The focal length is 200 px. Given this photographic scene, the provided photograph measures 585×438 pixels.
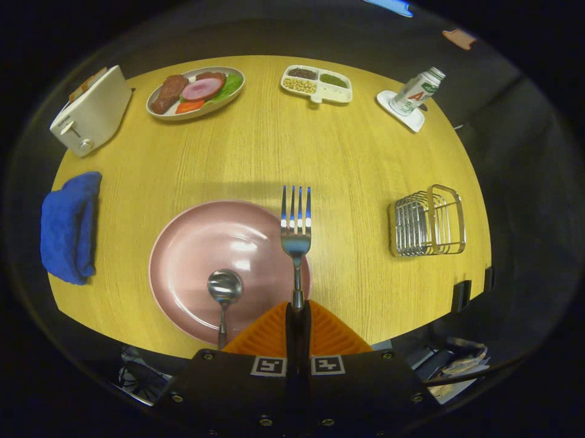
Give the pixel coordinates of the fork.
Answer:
[296, 233]

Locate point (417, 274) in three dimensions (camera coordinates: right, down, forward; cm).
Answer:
(21.2, 10.8, 27.3)

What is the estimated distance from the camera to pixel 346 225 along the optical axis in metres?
0.275

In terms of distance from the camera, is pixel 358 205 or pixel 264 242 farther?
pixel 358 205

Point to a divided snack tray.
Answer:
(317, 84)

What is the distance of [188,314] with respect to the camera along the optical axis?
200mm

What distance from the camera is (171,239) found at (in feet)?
0.705

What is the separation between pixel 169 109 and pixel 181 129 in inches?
2.83

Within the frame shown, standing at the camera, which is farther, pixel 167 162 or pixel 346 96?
pixel 346 96

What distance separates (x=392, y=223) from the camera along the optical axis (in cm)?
27.7

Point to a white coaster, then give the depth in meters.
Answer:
(412, 119), 0.372 meters

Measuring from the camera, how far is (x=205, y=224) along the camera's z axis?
231 millimetres

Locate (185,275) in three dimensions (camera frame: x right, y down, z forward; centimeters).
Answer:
(-13.9, 8.3, 21.6)

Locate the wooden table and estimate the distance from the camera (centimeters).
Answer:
(271, 152), 28.9 centimeters

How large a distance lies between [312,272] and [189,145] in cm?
29.8

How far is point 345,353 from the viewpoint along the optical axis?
7.0 centimetres

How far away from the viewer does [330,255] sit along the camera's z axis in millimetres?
260

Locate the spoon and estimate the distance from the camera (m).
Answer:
[224, 292], 0.212 m

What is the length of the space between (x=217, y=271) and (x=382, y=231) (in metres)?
0.246

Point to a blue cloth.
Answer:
(69,225)

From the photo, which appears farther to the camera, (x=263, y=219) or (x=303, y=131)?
(x=303, y=131)

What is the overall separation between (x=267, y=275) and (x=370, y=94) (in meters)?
0.527

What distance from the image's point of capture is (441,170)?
1.165ft
